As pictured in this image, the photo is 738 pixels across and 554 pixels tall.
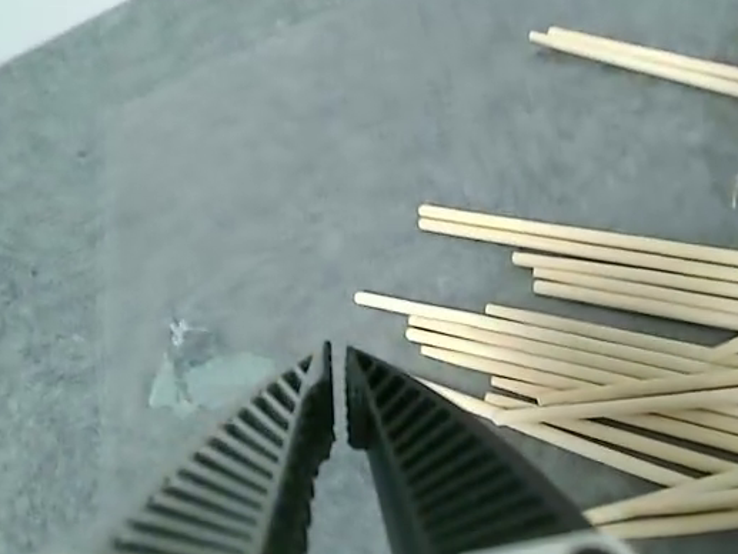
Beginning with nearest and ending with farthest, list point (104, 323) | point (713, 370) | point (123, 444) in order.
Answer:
point (713, 370), point (123, 444), point (104, 323)

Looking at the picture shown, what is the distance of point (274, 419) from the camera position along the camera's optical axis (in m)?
0.108

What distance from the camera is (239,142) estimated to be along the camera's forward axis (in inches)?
14.02

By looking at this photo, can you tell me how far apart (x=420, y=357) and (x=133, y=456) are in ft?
0.459

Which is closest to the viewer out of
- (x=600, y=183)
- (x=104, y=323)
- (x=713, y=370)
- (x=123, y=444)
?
(x=713, y=370)

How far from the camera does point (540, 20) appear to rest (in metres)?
0.319

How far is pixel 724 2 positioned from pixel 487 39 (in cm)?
10.8

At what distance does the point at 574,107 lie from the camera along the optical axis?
292 mm

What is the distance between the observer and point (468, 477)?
0.305 feet

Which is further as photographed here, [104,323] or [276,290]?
[104,323]

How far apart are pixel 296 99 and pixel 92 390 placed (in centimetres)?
18.4

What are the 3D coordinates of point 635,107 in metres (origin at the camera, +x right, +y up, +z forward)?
(0.118, 0.075, 0.281)

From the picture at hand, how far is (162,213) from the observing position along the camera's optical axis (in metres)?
0.354

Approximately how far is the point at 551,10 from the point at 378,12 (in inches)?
3.80

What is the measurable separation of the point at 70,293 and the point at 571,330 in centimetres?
26.2

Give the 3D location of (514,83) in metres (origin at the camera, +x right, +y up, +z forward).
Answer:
(0.071, 0.094, 0.309)

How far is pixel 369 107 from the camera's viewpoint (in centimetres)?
33.4

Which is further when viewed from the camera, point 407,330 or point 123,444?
point 123,444

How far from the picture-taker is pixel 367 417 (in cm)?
11.6

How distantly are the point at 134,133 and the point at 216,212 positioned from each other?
9.1 centimetres

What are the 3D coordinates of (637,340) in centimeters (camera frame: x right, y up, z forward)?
(10.0, -2.4, 24.0)

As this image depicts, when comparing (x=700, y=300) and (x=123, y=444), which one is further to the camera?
(x=123, y=444)

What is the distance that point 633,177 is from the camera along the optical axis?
269 millimetres
